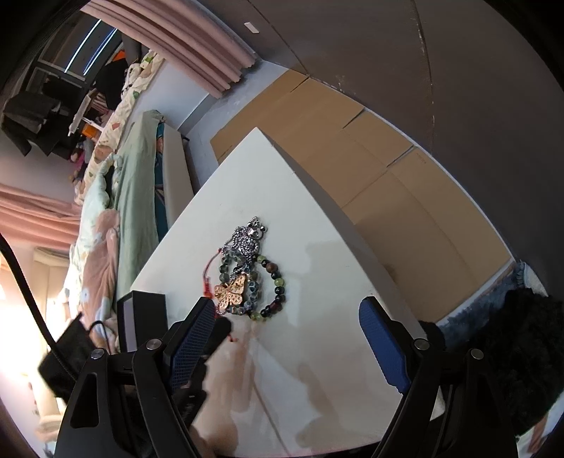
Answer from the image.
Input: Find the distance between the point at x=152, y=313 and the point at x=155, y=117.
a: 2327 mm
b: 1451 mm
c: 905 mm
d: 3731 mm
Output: b
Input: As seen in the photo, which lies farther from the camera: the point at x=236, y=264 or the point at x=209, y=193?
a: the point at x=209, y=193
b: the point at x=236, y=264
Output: a
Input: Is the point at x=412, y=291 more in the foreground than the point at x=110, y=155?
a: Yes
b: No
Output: a
